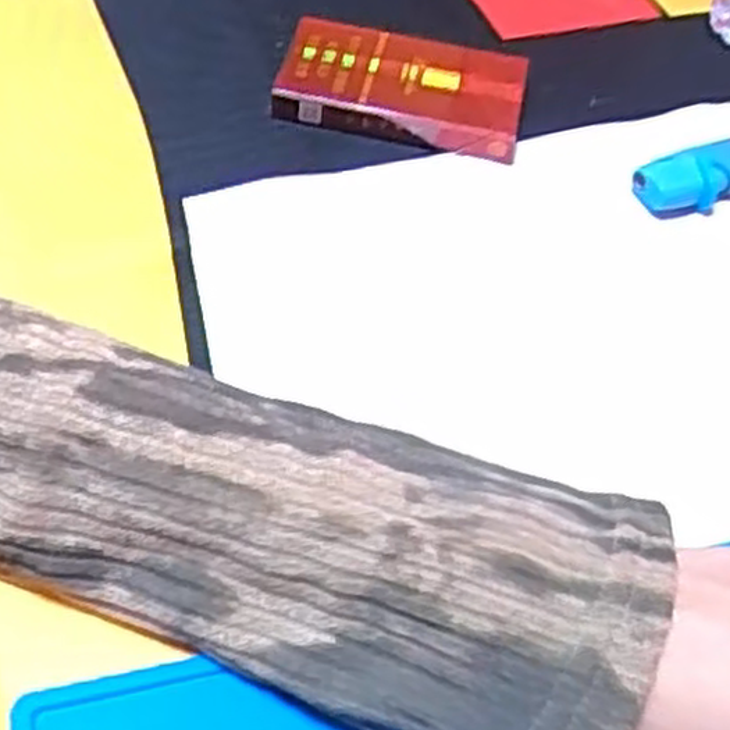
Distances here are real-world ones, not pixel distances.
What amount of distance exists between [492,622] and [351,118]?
0.244 meters

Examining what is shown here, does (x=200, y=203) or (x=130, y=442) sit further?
(x=200, y=203)

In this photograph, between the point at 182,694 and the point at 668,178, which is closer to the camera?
the point at 182,694

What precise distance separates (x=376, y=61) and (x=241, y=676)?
276mm

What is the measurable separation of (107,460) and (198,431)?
0.083 ft

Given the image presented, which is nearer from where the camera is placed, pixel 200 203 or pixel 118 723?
pixel 118 723

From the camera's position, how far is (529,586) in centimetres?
26.2

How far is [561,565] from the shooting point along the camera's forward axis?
0.871ft

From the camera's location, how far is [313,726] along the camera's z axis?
0.276 metres

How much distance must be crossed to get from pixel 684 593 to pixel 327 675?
3.67 inches

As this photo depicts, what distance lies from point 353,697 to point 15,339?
134 mm

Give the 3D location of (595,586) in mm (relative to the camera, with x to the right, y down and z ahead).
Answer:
(57, 55, 262)

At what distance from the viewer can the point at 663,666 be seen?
0.255 meters

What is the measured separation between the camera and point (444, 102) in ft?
1.437

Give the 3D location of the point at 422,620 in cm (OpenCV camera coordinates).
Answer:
(1.4, 6.5, 26.2)

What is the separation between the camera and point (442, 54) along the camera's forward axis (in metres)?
0.454

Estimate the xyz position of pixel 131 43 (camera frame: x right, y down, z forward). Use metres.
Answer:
(-0.106, -0.144, 0.472)

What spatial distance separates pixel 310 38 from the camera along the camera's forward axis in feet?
1.505

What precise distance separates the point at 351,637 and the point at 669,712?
0.079 m

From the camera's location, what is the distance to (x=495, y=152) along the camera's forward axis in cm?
43.4

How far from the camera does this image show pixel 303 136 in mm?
437
